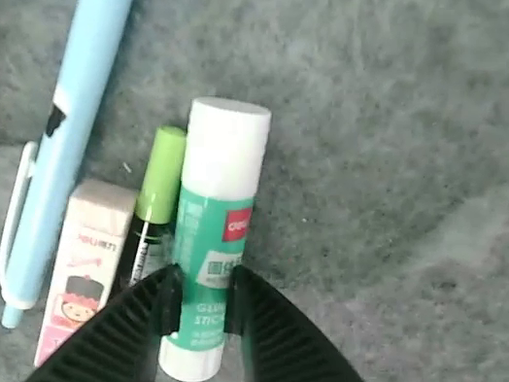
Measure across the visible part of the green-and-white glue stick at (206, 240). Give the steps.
Physical size ~ 1.9 cm
Edges: (175, 235), (244, 246)
Apparent size = sqrt((244 - 175)**2 + (246 - 235)**2) = 70 px
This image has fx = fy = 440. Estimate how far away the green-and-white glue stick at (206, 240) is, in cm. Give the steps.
Distance from the camera = focal length * physical size / apparent size = 440 * 1.9 / 70 = 11.9 cm
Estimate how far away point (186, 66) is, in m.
0.113
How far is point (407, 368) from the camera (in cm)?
15.0
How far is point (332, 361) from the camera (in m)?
0.093
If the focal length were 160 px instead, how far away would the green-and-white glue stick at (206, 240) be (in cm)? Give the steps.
Distance from the camera = focal length * physical size / apparent size = 160 * 1.9 / 70 = 4.3 cm
